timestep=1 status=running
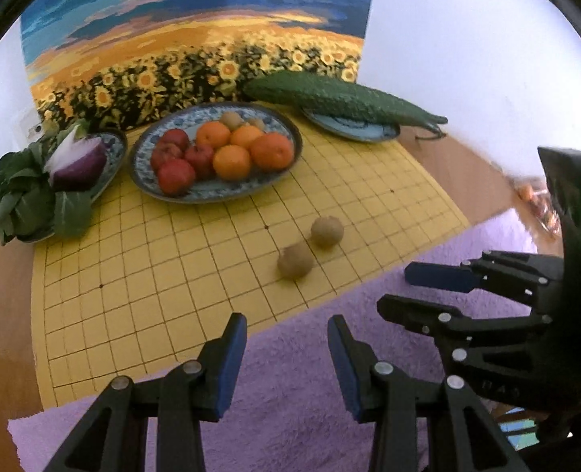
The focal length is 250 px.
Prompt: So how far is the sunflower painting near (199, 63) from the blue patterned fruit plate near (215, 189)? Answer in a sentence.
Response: The segment joining the sunflower painting near (199, 63) and the blue patterned fruit plate near (215, 189) has a length of 0.201 m.

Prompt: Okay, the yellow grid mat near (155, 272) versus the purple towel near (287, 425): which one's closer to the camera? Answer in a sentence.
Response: The yellow grid mat near (155, 272) and the purple towel near (287, 425) differ in depth, and the closer of them is the purple towel.

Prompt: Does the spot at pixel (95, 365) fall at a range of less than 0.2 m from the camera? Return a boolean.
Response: true

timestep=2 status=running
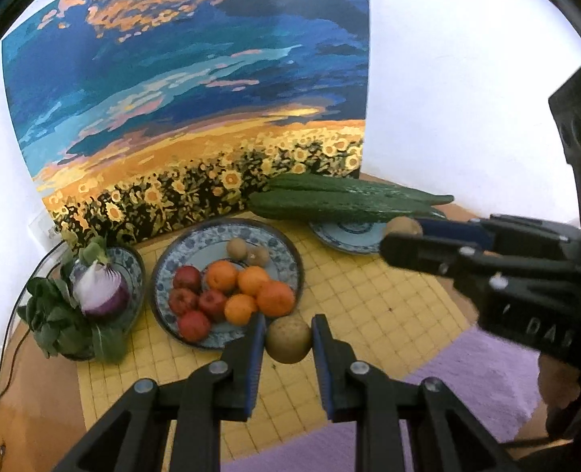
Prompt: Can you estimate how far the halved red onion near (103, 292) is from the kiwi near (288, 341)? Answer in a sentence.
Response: A straight line from the kiwi near (288, 341) to the halved red onion near (103, 292) would be 0.217 m long.

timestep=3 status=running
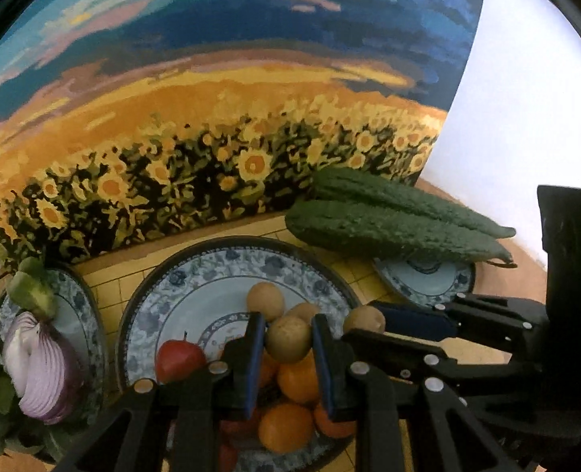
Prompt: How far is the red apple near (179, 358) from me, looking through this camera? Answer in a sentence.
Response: Relative to the camera, the red apple near (179, 358) sits at a depth of 0.115 m.

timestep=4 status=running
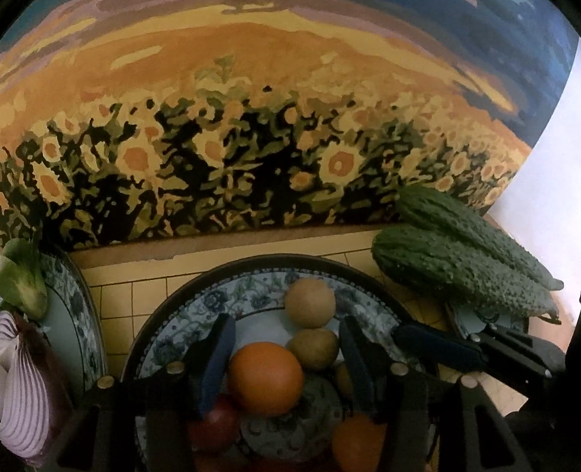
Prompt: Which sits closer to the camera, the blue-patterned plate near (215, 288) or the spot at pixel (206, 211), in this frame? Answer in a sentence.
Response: Of the spot at pixel (206, 211) and the blue-patterned plate near (215, 288), the one nearer the lens is the blue-patterned plate near (215, 288).

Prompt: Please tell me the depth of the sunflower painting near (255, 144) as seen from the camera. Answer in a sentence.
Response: The distance between the lens and the sunflower painting near (255, 144) is 0.116 m.

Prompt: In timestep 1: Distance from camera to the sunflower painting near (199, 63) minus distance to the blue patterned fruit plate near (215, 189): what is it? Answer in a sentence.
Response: Along the optical axis, the sunflower painting near (199, 63) is offset behind the blue patterned fruit plate near (215, 189) by 0.045 m.

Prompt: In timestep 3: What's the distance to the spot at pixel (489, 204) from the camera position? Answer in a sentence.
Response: The photo places the spot at pixel (489, 204) at a depth of 0.289 m.

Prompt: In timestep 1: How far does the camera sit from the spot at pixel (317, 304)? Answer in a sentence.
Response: The distance from the camera to the spot at pixel (317, 304) is 0.166 m.

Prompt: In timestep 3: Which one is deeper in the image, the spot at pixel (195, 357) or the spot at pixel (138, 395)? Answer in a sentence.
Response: Ranking the spot at pixel (138, 395) and the spot at pixel (195, 357) by depth, the farther comes out as the spot at pixel (195, 357).

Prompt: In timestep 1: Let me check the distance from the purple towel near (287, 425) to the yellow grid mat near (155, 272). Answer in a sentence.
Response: The direct distance between the purple towel near (287, 425) and the yellow grid mat near (155, 272) works out to 0.139 m.

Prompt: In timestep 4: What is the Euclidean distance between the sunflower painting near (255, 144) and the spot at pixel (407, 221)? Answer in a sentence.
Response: The vector from the sunflower painting near (255, 144) to the spot at pixel (407, 221) has a length of 0.114 m.

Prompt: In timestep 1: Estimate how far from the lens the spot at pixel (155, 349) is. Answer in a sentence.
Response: Seen from the camera, the spot at pixel (155, 349) lies at a depth of 0.131 m.

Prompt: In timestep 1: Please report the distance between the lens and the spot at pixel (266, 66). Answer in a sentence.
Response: The camera depth at the spot at pixel (266, 66) is 0.291 m.

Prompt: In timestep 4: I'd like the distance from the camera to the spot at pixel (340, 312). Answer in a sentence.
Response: Seen from the camera, the spot at pixel (340, 312) lies at a depth of 0.136 m.

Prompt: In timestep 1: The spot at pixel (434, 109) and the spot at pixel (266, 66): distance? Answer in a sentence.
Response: The distance separating the spot at pixel (434, 109) and the spot at pixel (266, 66) is roughly 0.314 m.

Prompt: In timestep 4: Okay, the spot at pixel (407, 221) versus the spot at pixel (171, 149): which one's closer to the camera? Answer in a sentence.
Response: Comparing the spot at pixel (407, 221) and the spot at pixel (171, 149), the smaller distance from the camera belongs to the spot at pixel (171, 149).

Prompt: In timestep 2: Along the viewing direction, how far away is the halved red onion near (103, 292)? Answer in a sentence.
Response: From where the picture was taken, the halved red onion near (103, 292) is about 0.198 m away.

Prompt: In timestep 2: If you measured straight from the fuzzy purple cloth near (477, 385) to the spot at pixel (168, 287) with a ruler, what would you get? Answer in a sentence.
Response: Going straight from the fuzzy purple cloth near (477, 385) to the spot at pixel (168, 287) covers 0.375 m.

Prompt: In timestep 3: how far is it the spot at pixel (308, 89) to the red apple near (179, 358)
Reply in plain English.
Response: Straight-line distance, the spot at pixel (308, 89) to the red apple near (179, 358): 0.192 m.

